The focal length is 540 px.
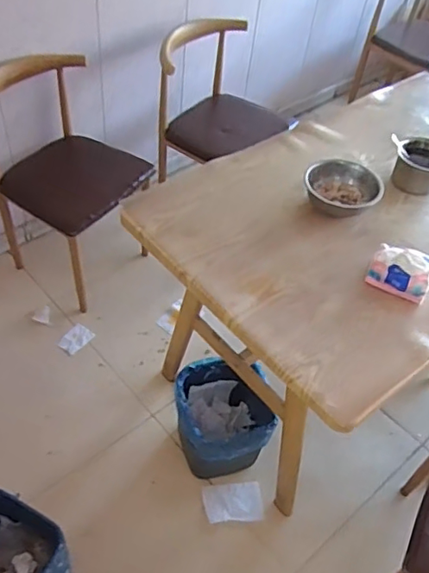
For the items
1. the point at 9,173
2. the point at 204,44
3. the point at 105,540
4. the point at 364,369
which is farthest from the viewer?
the point at 204,44

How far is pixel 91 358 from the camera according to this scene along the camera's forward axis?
180.7 centimetres

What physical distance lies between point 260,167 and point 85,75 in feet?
2.973

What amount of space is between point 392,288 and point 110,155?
3.430ft

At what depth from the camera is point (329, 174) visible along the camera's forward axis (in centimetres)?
132.4

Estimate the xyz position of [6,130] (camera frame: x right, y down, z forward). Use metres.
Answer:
(-0.690, -0.514, 1.773)

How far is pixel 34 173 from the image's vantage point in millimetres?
1765

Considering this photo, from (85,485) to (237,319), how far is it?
780 mm

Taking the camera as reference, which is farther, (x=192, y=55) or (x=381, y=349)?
(x=192, y=55)

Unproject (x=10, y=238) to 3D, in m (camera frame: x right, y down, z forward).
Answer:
(-0.765, -0.178, 1.994)

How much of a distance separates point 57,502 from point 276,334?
0.866 meters

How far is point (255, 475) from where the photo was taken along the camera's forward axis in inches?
61.55

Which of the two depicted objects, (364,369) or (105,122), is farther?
(105,122)

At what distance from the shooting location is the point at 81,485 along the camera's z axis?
1490mm

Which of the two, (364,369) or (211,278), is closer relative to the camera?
(364,369)

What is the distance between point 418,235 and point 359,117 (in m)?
0.515

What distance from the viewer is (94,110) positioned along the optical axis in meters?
2.072

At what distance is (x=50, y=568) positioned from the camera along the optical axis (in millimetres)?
1115

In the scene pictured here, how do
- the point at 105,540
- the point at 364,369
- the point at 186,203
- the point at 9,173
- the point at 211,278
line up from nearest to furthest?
the point at 364,369, the point at 211,278, the point at 186,203, the point at 105,540, the point at 9,173

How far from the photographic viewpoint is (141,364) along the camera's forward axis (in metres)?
1.826

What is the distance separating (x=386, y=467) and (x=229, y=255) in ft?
2.904

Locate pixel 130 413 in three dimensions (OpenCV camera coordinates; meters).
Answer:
(-0.276, 0.418, 1.743)

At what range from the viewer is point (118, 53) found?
202.2cm
